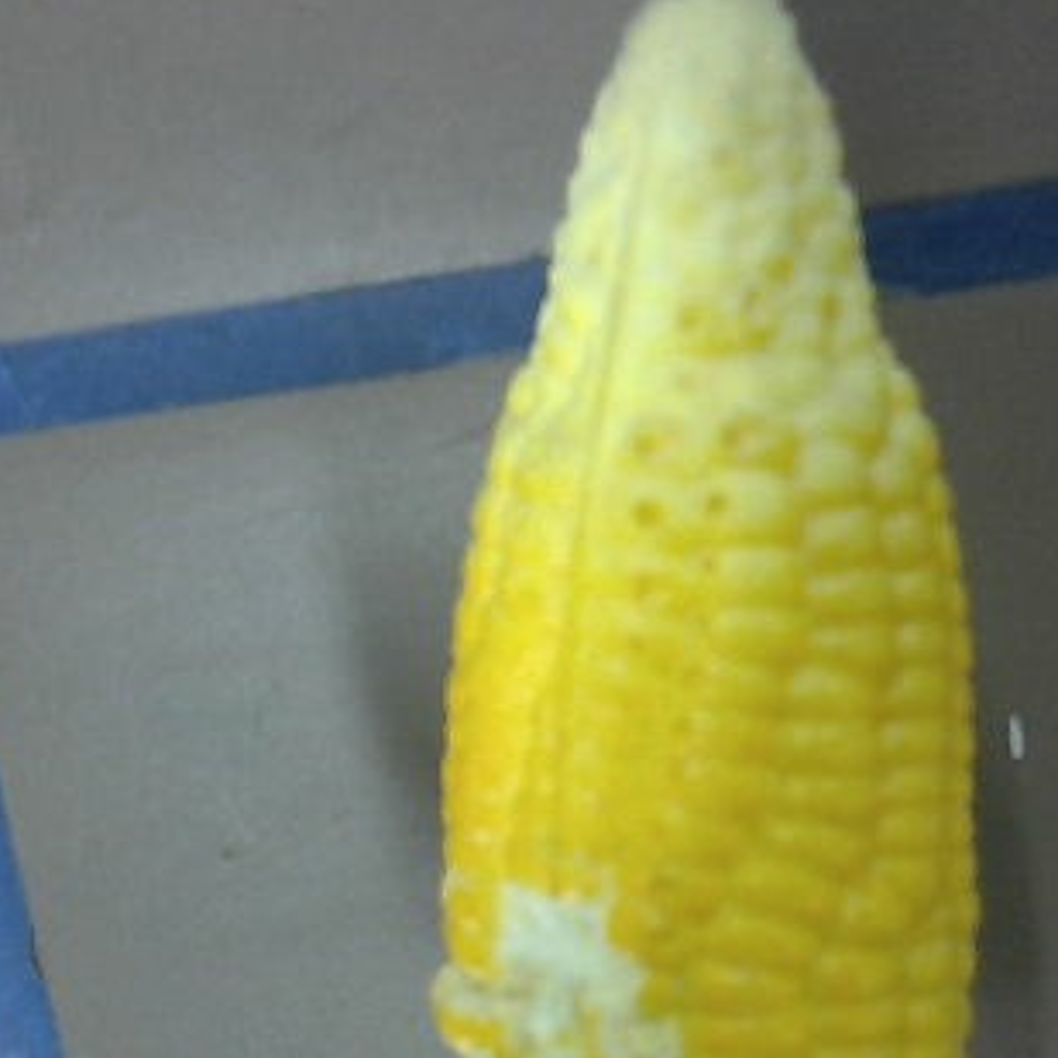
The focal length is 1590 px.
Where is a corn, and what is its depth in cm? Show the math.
Location: (716, 898)
Edges: (450, 723), (968, 748)
Size in the image = sqrt((968 - 450)^2 + (748 - 723)^2) = 519 px
True size ≈ 4.2 cm
Distance from the camera = focal length * true size / size in the image = 1590 * 4.2 / 519 = 12.9 cm
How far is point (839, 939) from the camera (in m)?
0.122
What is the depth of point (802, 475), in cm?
11.9
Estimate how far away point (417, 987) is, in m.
0.199
